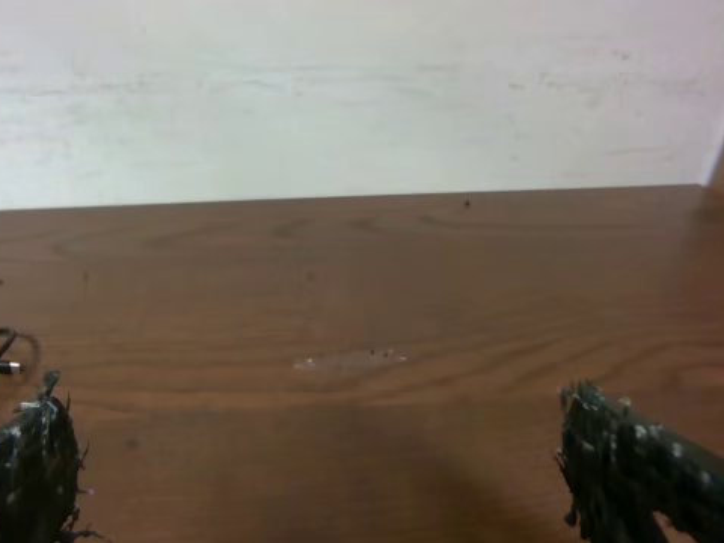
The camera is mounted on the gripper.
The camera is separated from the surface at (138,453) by 11.2 inches.
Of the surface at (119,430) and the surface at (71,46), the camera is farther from the surface at (71,46).
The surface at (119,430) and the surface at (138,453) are 1.0 inches apart.
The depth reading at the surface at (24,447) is 3.0 inches.
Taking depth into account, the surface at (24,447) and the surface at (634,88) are 26.2 inches apart.
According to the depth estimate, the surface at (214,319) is 15.7 inches from the camera.
